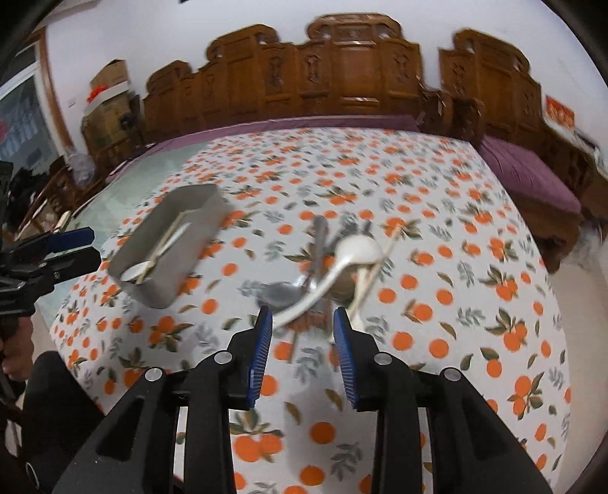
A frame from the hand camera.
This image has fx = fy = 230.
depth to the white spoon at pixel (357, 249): 251 millimetres
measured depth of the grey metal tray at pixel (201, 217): 307 millimetres
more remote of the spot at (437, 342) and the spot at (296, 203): The spot at (296, 203)
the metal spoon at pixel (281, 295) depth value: 250 millimetres
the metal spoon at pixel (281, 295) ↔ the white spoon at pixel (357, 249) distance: 96 millimetres
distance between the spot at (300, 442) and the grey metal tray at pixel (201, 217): 298 millimetres
